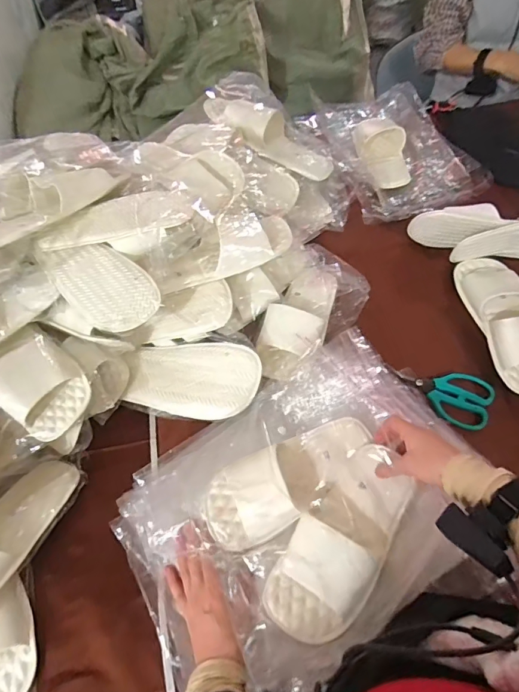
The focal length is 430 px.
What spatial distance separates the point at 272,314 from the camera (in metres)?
0.677

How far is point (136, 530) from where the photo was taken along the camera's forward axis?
0.549 meters

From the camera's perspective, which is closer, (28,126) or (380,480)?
(380,480)

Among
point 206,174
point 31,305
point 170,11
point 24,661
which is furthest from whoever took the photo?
point 170,11

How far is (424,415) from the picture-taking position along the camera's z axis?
622 mm

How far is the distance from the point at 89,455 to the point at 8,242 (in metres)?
0.311

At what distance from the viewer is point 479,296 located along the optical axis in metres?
0.697

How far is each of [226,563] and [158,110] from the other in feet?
4.735

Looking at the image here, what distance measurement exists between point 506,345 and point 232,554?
1.579 ft

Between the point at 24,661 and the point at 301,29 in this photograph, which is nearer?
the point at 24,661

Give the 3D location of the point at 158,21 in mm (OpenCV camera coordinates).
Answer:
(-431, -1381, 1816)

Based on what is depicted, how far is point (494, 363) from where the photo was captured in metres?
0.641

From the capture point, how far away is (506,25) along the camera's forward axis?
41.75 inches

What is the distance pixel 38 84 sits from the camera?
1.507 metres

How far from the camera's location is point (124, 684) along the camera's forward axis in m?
0.486

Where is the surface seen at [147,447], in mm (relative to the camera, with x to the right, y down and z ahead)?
(-167, 153, 641)

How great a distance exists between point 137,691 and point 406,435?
42.5 centimetres

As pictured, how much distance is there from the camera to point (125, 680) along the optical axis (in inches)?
19.15

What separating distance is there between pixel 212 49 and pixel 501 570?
149.3 cm

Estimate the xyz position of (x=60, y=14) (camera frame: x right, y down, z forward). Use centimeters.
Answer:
(-90.5, -150.8, 194.0)

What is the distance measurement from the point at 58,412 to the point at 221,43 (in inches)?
49.36

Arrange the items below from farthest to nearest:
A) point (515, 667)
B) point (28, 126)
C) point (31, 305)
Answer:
point (28, 126) → point (31, 305) → point (515, 667)

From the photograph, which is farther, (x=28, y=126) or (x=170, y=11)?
(x=170, y=11)
